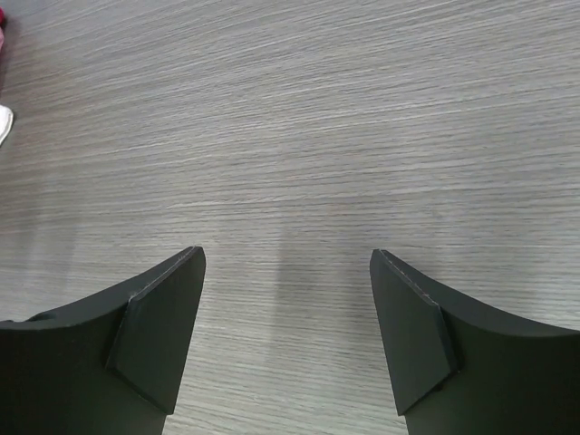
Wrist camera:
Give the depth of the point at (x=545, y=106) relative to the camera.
I'd estimate 181 millimetres.
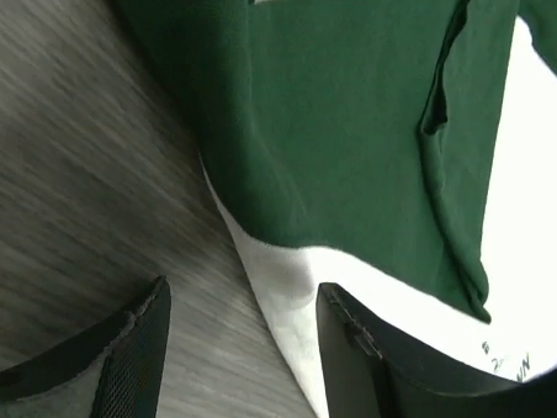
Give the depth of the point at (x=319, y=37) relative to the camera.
I'd estimate 186 millimetres.
